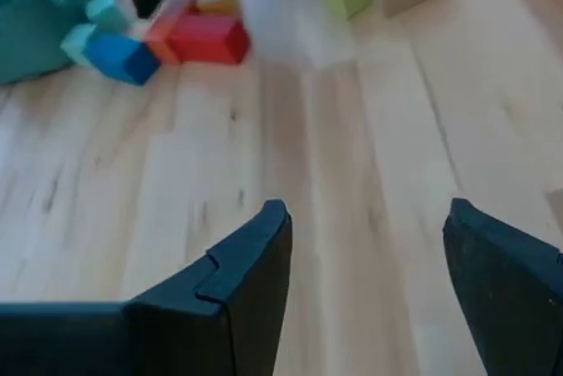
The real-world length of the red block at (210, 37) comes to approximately 0.069 m.
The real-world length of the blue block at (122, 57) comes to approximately 0.069 m.
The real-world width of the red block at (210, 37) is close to 0.039 m.
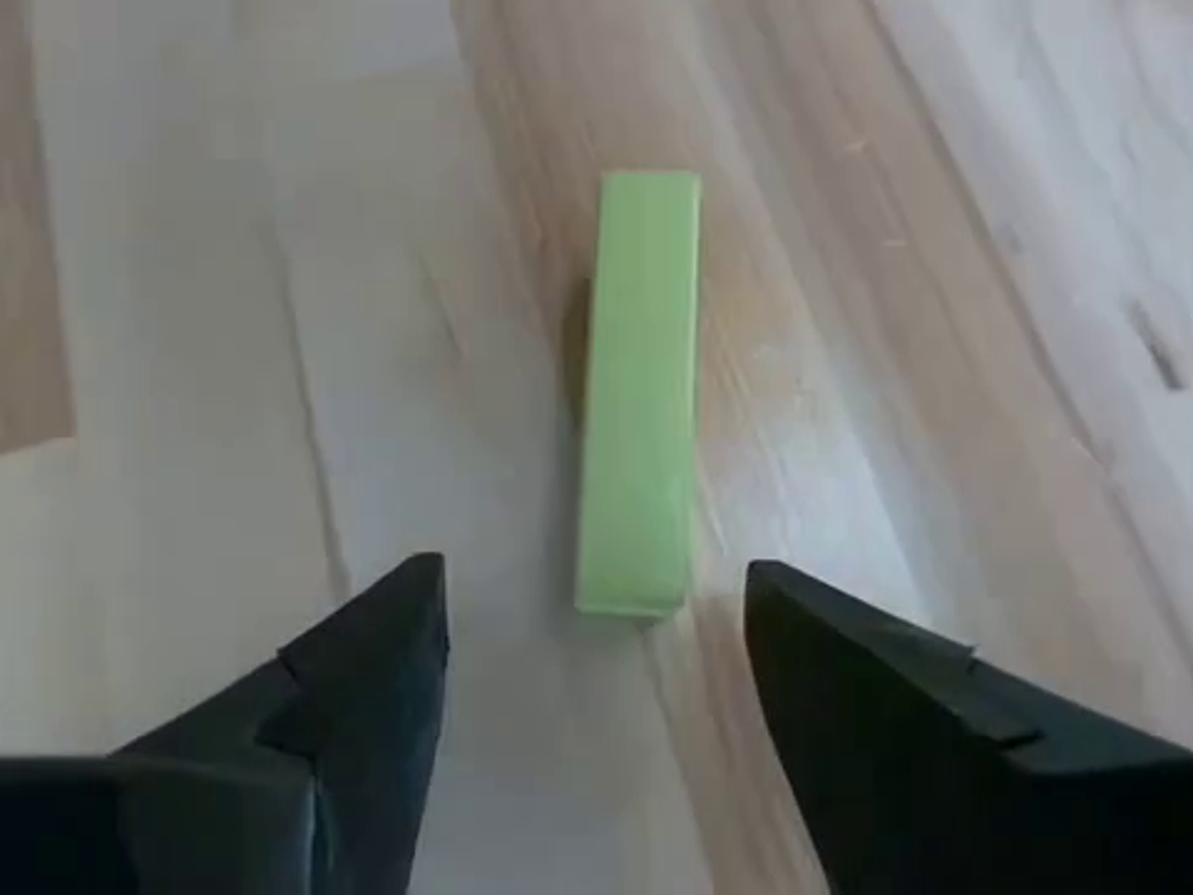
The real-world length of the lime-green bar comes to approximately 0.063 m.
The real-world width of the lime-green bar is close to 0.014 m.
